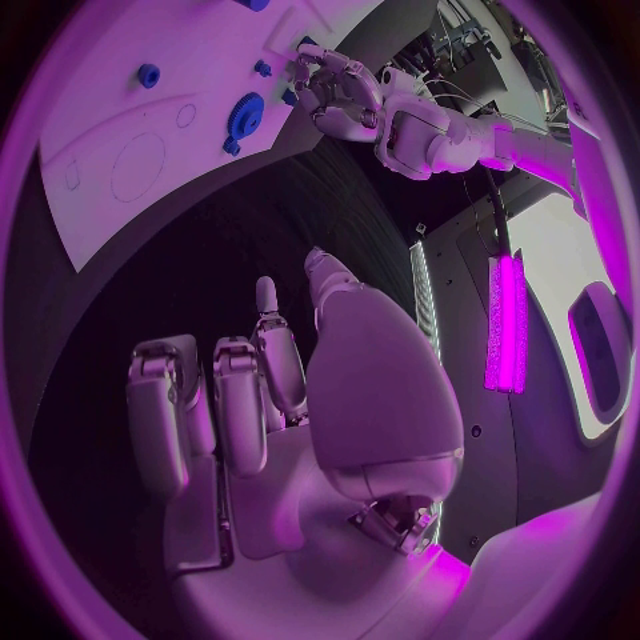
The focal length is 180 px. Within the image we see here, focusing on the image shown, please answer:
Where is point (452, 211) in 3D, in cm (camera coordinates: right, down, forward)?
(211.8, -133.8, 209.9)

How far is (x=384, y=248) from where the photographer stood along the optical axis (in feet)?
6.299

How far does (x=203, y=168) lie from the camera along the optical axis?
0.196 metres

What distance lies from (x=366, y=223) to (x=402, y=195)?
1.249 metres

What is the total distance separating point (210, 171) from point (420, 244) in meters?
3.096

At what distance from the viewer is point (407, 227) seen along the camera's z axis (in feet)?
8.562

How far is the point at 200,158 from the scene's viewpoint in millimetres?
175

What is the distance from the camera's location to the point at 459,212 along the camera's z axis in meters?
2.054

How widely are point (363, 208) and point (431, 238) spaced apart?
4.670 feet

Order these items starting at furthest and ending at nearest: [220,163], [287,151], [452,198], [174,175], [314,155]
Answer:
[452,198] → [314,155] → [287,151] → [220,163] → [174,175]

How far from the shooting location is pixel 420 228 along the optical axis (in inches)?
98.75

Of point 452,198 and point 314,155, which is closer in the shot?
point 314,155

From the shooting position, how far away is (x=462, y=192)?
1.871 metres

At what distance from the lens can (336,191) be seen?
150.4 cm

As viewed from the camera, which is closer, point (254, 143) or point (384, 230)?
point (254, 143)

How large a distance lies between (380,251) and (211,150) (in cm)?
187.9

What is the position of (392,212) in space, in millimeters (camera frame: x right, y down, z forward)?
(1266, -1397, 2577)
